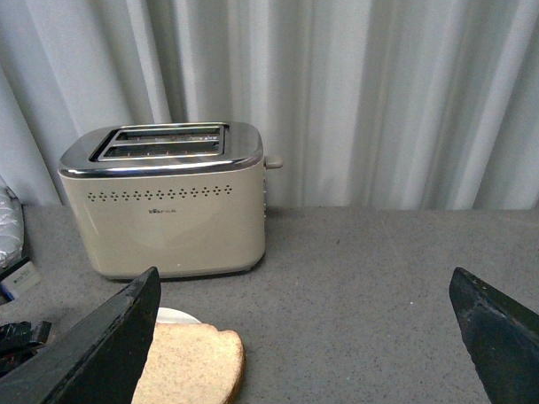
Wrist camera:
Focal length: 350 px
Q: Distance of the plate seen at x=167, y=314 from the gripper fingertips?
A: 37.2 centimetres.
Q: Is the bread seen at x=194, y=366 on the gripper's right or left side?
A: Left.
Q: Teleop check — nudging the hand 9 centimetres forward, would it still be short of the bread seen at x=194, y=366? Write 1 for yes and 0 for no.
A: 1
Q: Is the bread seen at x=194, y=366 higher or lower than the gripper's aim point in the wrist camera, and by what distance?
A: 25.6 centimetres down.
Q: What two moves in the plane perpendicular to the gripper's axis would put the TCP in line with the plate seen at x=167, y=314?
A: 13.3 centimetres left, 26.8 centimetres down.
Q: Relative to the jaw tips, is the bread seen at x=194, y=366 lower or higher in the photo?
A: Lower.
